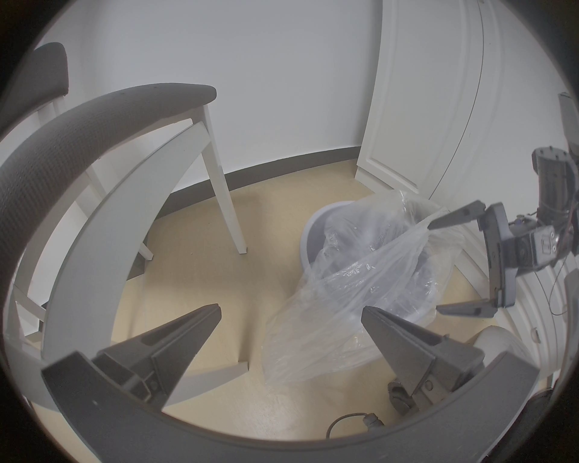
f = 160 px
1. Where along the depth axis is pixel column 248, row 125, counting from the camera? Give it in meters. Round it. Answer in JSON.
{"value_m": 0.56}
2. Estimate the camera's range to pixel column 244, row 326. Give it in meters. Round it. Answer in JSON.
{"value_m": 0.35}
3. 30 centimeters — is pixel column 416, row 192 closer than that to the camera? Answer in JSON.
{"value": false}
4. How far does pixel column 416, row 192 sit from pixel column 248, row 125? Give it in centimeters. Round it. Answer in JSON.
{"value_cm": 74}
